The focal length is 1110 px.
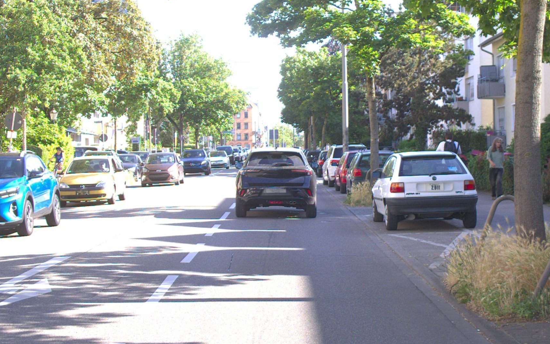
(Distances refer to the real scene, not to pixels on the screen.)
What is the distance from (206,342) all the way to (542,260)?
3222 millimetres

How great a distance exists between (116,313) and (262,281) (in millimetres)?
2714

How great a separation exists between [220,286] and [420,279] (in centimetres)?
257

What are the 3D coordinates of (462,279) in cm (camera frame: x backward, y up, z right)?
(-1187, -114, 201)

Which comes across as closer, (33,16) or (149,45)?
(33,16)

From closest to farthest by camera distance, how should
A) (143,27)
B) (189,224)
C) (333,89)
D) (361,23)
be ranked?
1. (189,224)
2. (361,23)
3. (143,27)
4. (333,89)

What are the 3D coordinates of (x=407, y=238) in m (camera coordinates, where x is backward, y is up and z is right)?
(-18.50, -1.10, 2.21)

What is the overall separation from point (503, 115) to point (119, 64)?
105 feet

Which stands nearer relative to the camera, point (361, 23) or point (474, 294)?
point (474, 294)

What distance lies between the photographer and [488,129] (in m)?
69.1

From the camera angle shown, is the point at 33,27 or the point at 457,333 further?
the point at 33,27

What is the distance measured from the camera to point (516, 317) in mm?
9648

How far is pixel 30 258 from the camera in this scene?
15.1 metres

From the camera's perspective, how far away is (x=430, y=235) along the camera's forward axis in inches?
747

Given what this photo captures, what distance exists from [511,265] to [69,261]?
6143 mm

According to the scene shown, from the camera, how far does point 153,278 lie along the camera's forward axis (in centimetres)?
1271

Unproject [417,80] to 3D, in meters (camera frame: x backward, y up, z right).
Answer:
(-65.22, 5.37, 8.41)

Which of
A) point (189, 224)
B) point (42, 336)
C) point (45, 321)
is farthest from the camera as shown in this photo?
point (189, 224)

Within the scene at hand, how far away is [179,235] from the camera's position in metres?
18.9

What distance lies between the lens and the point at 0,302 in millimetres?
10505

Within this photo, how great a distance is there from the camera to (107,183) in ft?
104

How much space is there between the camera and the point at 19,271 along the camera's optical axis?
44.2 feet

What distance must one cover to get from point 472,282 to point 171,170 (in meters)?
37.8
